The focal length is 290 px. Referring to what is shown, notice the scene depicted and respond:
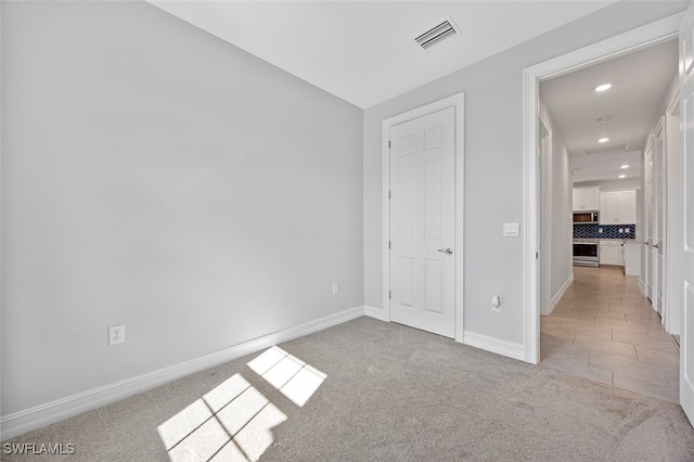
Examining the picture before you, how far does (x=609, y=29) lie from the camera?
201 cm

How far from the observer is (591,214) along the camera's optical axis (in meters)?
8.46

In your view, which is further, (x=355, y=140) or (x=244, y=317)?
(x=355, y=140)

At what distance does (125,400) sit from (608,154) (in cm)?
857

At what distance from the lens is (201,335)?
230cm

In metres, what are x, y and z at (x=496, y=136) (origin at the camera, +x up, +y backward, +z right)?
(0.86, -2.58, 1.35)

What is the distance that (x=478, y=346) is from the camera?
2.68m

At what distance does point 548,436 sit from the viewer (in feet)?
5.01

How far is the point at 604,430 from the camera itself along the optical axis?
1574 millimetres

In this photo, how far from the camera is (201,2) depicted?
204 centimetres

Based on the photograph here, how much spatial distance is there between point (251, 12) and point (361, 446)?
2.92 metres

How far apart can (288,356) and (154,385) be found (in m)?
1.00

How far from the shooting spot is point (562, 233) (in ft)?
16.1

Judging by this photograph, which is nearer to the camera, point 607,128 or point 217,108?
point 217,108

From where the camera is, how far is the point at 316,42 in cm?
245

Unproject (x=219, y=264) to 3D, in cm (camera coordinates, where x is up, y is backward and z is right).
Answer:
(-28, -240, -107)

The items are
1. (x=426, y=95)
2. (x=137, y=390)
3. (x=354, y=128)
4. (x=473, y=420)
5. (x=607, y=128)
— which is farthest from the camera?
(x=607, y=128)

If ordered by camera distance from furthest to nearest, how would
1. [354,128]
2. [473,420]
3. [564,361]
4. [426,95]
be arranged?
[354,128] > [426,95] > [564,361] > [473,420]

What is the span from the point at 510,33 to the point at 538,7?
0.28 metres

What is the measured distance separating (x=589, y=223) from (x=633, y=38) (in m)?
8.71

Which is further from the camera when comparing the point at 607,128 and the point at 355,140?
the point at 607,128

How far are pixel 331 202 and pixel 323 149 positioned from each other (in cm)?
61

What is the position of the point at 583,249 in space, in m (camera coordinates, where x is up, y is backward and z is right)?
(-0.56, -8.42, 6.99)
